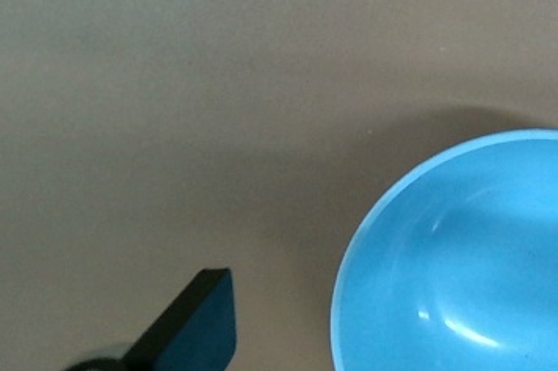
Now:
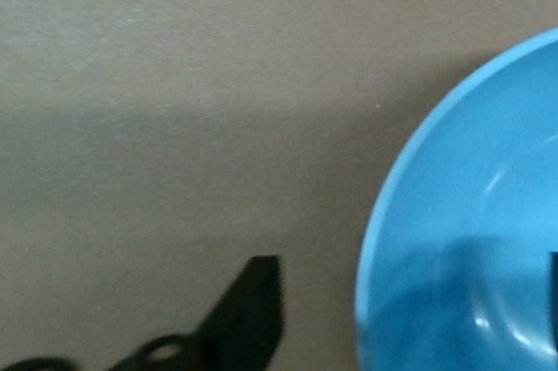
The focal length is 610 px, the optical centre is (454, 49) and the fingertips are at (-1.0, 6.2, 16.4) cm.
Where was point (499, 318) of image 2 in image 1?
[436, 312]
